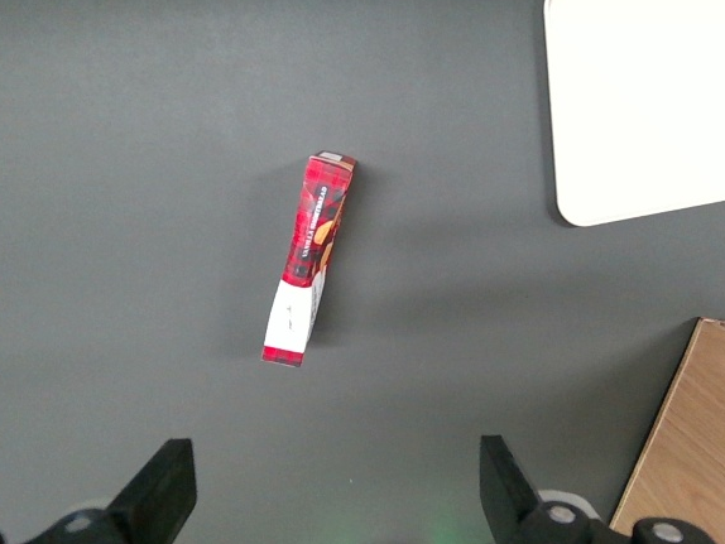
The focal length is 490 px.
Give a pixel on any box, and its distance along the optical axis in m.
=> (x=308, y=261), 0.463 meters
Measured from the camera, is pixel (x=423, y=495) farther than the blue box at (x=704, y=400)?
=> not in frame
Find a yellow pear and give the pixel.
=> not in this picture
